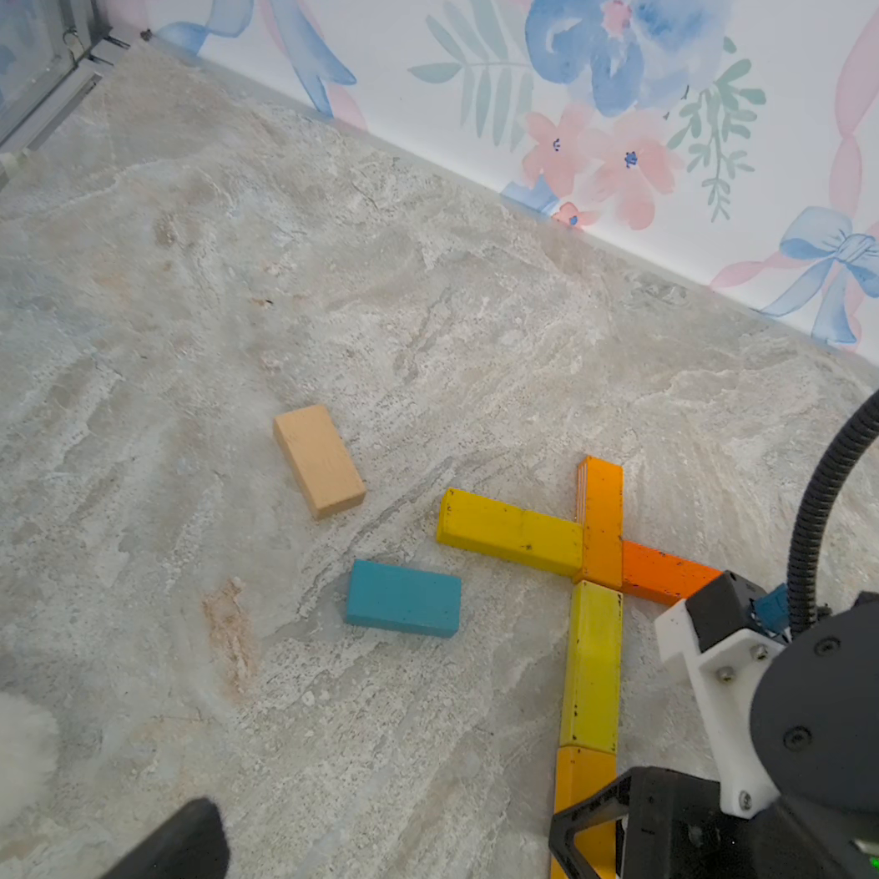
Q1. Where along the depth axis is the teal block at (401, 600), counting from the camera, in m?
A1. 0.292 meters

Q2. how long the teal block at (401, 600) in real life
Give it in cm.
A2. 5.8 centimeters

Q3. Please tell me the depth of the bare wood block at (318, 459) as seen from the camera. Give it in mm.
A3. 310 millimeters

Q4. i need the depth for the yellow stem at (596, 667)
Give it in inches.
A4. 12.4 inches

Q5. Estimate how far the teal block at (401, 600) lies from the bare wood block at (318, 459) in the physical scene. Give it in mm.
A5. 87 millimeters

